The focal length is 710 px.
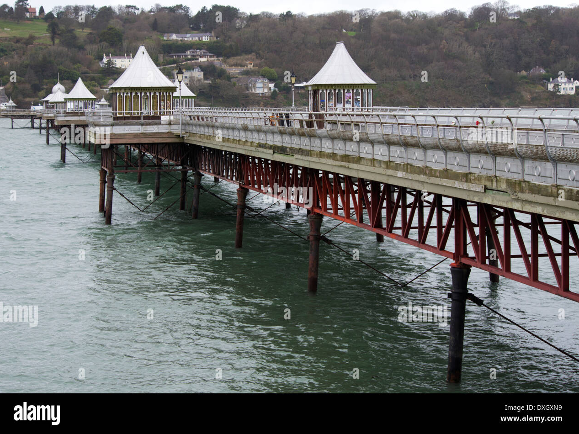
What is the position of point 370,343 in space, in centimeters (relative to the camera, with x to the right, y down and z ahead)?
(233, 365, 2036)

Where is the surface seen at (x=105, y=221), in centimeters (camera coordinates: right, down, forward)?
(-999, 24, 3848)

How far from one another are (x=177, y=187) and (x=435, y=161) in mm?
39730

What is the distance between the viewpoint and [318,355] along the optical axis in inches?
774

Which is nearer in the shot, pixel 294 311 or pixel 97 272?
pixel 294 311

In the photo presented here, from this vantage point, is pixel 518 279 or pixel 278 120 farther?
pixel 278 120

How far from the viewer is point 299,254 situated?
104 feet

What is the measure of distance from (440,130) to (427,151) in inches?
39.7

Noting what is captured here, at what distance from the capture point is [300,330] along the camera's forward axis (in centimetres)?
2159

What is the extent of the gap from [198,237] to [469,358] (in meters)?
18.8

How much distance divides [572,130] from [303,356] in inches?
380

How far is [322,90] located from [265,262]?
10.6 meters

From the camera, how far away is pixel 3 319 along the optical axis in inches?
913

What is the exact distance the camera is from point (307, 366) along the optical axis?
18.9m

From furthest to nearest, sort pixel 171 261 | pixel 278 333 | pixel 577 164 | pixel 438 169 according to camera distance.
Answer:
1. pixel 171 261
2. pixel 278 333
3. pixel 438 169
4. pixel 577 164

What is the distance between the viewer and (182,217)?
4027cm

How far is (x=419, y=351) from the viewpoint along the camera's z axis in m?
19.6

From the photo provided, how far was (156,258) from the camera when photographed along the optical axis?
101ft

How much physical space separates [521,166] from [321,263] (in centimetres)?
1609

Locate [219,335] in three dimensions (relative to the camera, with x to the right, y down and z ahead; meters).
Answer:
(-2.14, 3.59, 21.48)

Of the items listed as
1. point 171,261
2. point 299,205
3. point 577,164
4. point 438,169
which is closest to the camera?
point 577,164

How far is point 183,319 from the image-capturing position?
2298 cm

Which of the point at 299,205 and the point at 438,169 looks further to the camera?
the point at 299,205
